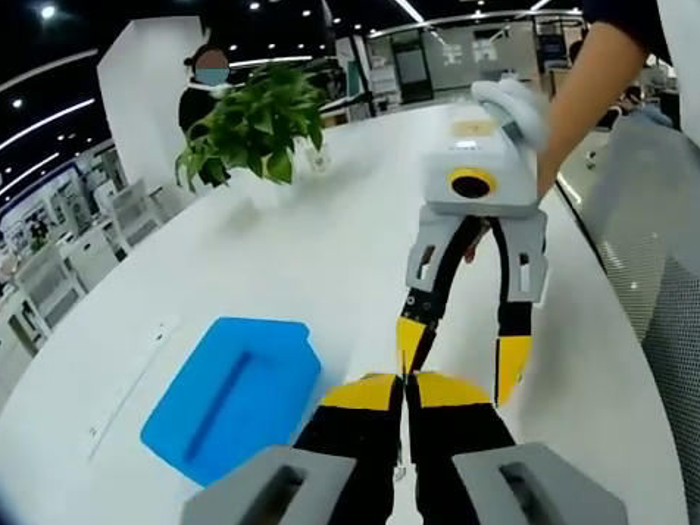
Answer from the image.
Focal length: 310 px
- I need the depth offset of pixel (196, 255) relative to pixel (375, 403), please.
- 56 cm
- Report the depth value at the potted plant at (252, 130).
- 59 cm
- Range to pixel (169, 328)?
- 43 cm
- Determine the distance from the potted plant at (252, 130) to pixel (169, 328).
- 42 cm
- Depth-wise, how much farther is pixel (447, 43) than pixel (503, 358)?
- 412 cm
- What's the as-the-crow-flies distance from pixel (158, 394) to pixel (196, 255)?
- 40 cm
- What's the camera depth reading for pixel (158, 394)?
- 31 cm
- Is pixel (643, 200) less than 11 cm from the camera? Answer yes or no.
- no
